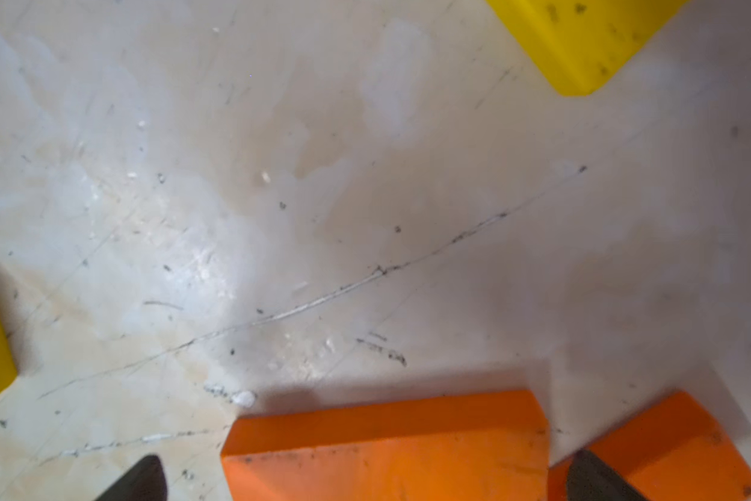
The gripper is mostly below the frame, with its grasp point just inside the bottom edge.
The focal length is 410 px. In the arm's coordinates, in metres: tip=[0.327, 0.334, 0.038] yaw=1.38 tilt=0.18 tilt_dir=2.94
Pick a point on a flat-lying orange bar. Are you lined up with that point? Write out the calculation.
Flat-lying orange bar: at (446, 456)
Where the gripper would land: (355, 430)
Gap right in the image ≈ 0.025 m
Gap up in the image ≈ -0.005 m
Image right, in the arm's axes = (cos(yaw), sin(yaw)) = (cos(1.38), sin(1.38)) = (0.190, 0.982)
Image up, in the arm's axes = (-sin(yaw), cos(yaw)) = (-0.982, 0.190)
Move = gap right × image right + gap up × image up = 0.025 × (0.190, 0.982) + (-0.005) × (-0.982, 0.190) = (0.010, 0.024) m
New position = tip + move = (0.327, 0.334) + (0.010, 0.024) = (0.337, 0.358) m
Distance to move = √(0.010² + 0.024²) = 0.026 m
Lined up (within 0.02 m)? 0.026 ≥ 0.02, so no
